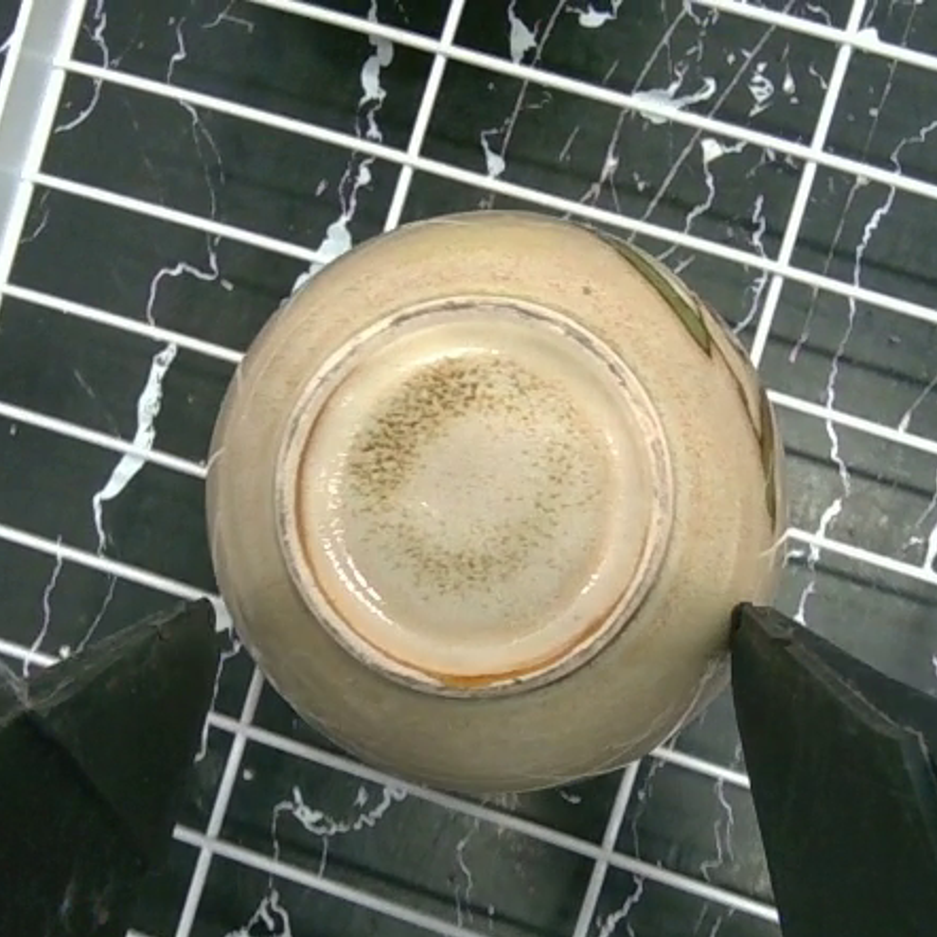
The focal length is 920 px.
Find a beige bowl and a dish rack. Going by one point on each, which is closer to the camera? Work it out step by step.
Beige bowl: at (497, 518), depth ≈ 13.4 cm
Dish rack: at (759, 259), depth ≈ 23.8 cm
Compare the depths: 13.4 < 23.8
Answer: beige bowl
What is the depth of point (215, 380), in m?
0.250
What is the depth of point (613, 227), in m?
0.241
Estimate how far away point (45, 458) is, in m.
0.254
